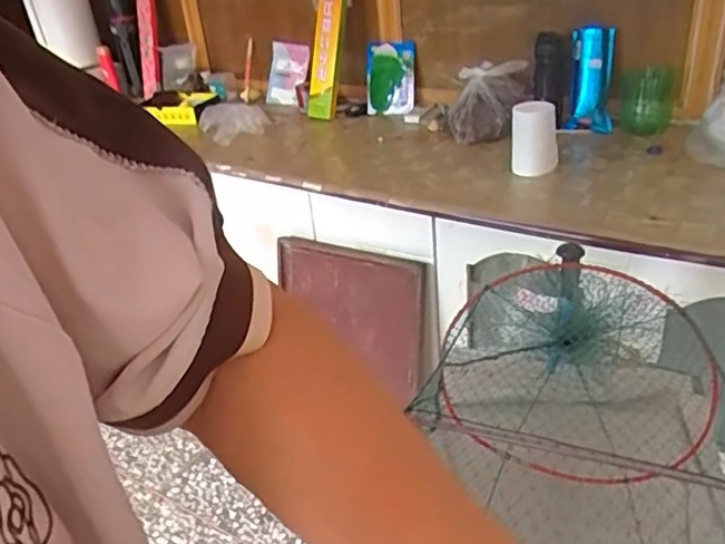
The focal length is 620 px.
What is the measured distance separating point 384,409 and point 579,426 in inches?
16.92

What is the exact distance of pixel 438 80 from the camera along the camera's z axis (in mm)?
1562

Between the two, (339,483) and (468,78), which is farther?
(468,78)

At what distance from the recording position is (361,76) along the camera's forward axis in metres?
1.582

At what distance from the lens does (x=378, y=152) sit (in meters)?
1.382

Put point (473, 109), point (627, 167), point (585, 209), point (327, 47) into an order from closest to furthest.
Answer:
point (585, 209)
point (627, 167)
point (473, 109)
point (327, 47)

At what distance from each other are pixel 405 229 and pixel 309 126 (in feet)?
1.799

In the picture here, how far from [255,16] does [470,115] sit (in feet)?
2.368

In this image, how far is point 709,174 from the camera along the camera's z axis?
3.678ft

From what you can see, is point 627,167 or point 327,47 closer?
point 627,167

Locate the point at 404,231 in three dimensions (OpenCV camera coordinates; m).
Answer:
(0.081, -0.078, 1.195)

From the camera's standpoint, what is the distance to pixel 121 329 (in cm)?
21.7

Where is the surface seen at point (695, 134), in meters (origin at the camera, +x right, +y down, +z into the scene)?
(0.607, -0.251, 1.136)

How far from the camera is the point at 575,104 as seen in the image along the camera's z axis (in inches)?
52.58

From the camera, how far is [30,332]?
0.193 metres

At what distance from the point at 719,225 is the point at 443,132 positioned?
628 millimetres

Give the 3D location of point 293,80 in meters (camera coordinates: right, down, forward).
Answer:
(-0.187, -0.516, 1.684)

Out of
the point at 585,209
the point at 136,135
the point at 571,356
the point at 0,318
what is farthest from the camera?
the point at 585,209

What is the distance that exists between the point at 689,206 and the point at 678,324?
0.329m

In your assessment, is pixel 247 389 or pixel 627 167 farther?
pixel 627 167

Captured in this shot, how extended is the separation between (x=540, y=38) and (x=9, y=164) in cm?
132.5

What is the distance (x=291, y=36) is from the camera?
163.2 centimetres

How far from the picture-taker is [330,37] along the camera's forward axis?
1492 mm
